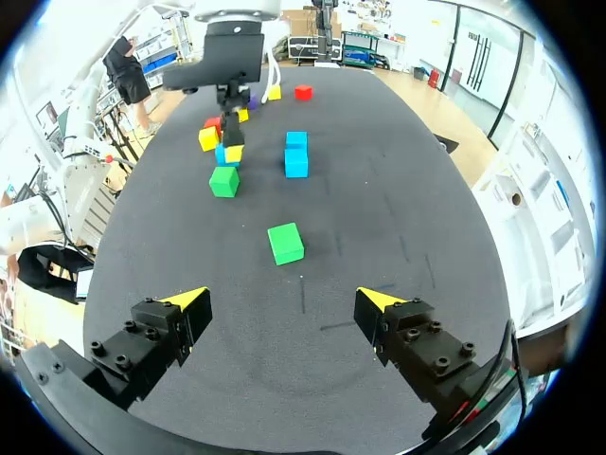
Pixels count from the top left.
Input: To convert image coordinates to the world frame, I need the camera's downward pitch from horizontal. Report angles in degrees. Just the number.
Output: 61
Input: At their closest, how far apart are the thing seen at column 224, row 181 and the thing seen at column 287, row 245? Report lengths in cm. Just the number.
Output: 9
